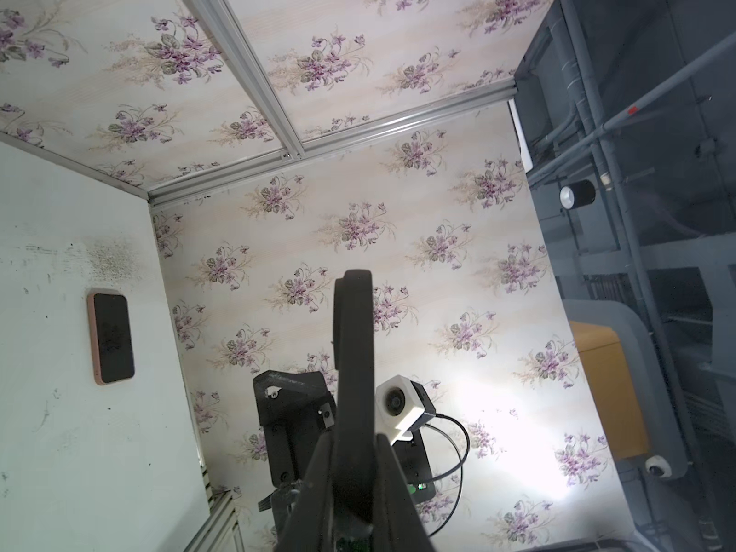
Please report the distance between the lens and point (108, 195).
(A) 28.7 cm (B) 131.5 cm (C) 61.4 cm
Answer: C
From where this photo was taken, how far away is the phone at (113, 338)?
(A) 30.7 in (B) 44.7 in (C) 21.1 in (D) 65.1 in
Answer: C
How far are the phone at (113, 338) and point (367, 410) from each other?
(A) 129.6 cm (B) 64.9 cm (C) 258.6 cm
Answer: B
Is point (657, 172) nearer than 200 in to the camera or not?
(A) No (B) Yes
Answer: B
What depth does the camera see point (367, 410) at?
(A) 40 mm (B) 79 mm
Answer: B
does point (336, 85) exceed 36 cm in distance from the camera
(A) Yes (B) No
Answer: A
